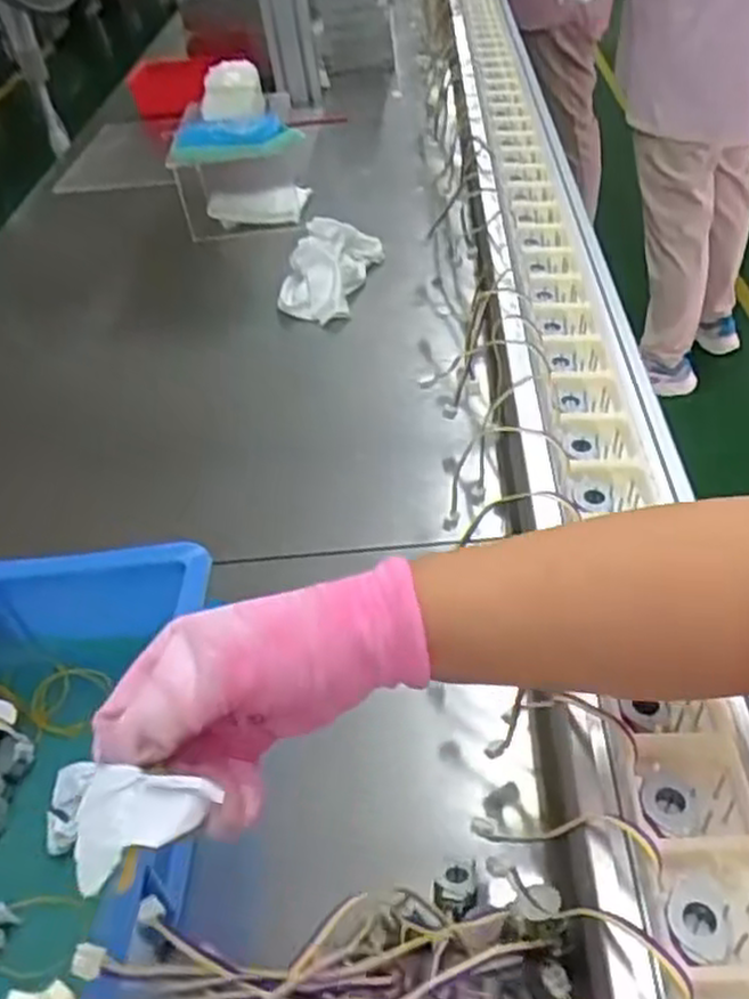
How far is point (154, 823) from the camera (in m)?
0.295
